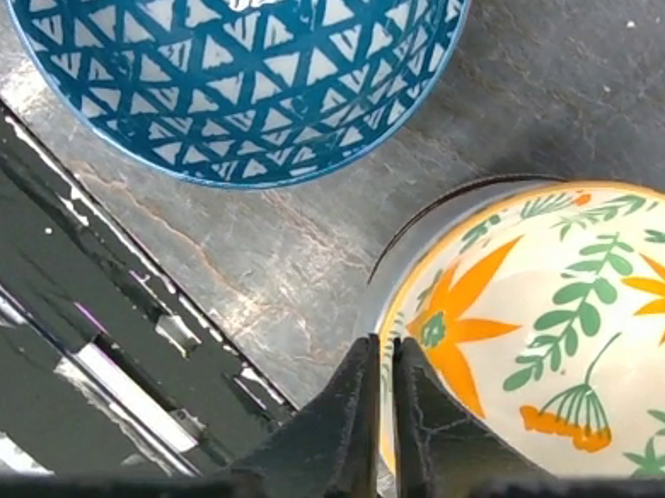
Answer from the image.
[INFO] fingertips to the blue mosaic bowl seen at x=244, y=28 along approach axis: 11.0 cm
[INFO] sideways alignment to the blue mosaic bowl seen at x=244, y=28: Left by 4.4 cm
[INFO] the leaf-patterned bowl seen at x=589, y=316 forward distance from tips along the gripper's axis: 5.9 cm
